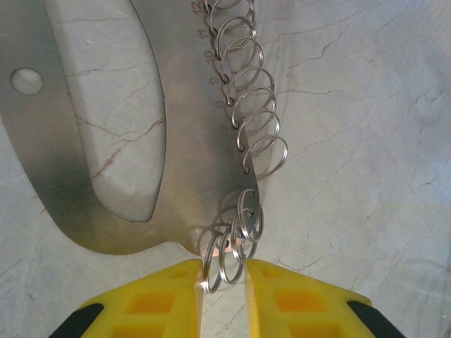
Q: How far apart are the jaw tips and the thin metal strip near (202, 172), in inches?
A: 1.6 in
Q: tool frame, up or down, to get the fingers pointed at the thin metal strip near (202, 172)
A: up
